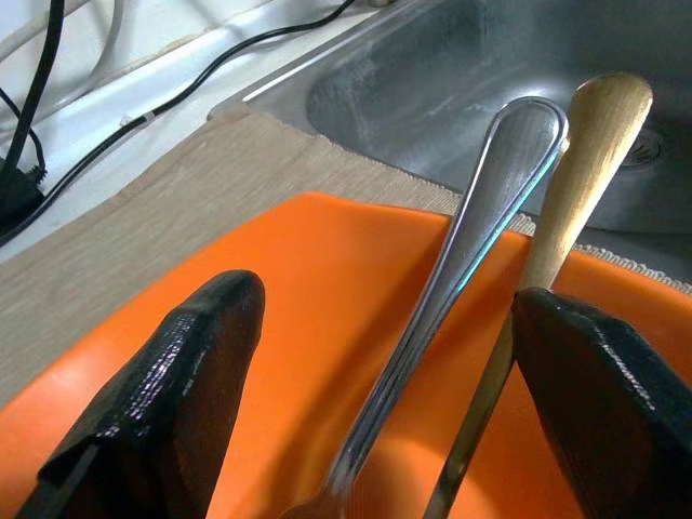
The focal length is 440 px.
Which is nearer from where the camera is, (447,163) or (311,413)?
(311,413)

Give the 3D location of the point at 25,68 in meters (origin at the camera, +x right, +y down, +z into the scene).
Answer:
(-0.239, -0.141, 0.324)

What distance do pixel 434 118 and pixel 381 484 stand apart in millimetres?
471

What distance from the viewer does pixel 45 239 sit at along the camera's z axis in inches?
11.27

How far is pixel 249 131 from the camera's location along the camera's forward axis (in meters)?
0.312

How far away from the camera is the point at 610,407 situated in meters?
0.066

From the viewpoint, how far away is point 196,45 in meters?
0.407

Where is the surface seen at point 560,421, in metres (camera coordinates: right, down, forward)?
(0.038, 0.029, 0.080)

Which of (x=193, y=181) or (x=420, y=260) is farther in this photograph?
(x=193, y=181)

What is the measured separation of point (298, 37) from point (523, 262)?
0.420 meters

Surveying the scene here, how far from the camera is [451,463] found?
0.346 ft

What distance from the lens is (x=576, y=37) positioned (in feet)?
1.804

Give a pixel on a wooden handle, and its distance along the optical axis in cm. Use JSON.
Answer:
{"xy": [573, 184], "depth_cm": 11.2}

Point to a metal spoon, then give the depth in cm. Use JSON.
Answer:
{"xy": [454, 281], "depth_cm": 11.5}

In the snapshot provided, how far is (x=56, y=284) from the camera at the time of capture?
9.80 inches

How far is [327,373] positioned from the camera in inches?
5.39

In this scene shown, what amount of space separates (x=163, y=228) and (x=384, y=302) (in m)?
0.184

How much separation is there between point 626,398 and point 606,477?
14 millimetres

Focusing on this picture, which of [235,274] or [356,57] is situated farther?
[356,57]
